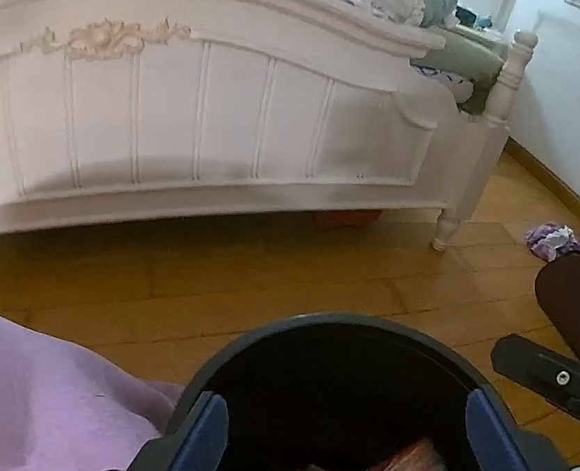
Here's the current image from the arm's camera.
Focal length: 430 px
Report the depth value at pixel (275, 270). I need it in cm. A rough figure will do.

I'd say 107 cm.

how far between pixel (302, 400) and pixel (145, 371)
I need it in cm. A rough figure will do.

Around 49 cm, point to point.

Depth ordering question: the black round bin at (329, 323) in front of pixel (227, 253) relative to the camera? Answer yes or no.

Yes

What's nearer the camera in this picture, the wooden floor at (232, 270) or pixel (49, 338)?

Pixel (49, 338) is closer to the camera.

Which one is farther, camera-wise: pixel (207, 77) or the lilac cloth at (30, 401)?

The farther one is pixel (207, 77).

